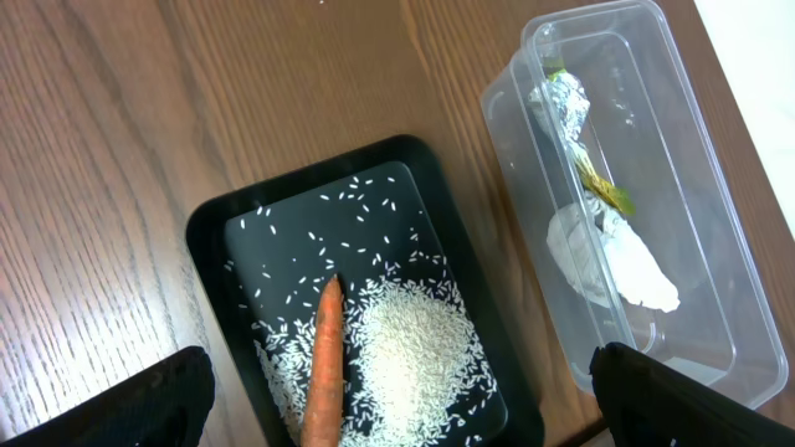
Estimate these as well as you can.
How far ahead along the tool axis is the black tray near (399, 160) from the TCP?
25.5 cm.

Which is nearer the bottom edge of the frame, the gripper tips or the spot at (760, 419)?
The spot at (760, 419).

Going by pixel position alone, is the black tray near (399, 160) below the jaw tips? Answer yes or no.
No.

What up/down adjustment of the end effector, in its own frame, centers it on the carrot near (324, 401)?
Down 16.7 cm.

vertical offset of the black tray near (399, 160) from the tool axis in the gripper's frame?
Down 2.9 cm.

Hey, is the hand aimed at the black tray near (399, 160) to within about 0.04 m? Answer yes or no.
Yes.

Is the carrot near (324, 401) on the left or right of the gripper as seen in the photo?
Left.

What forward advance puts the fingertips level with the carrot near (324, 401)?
13.0 cm.

